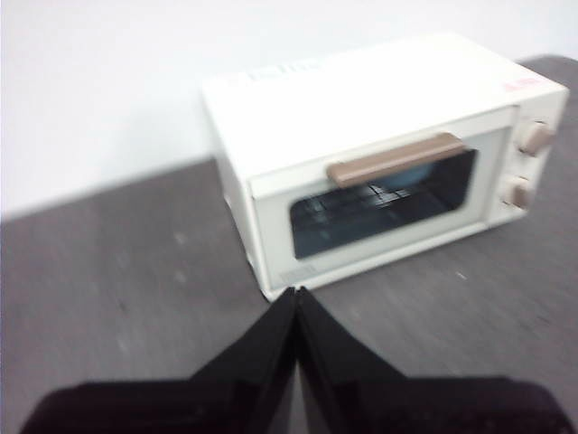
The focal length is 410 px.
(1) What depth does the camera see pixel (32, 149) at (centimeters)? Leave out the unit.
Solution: 61.3
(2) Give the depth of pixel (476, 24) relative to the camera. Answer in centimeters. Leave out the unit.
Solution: 81.9
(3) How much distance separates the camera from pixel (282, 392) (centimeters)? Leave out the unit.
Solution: 9.8
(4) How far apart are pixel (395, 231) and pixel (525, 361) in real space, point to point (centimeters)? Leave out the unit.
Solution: 19.1
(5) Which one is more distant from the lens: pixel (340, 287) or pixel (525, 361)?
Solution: pixel (340, 287)
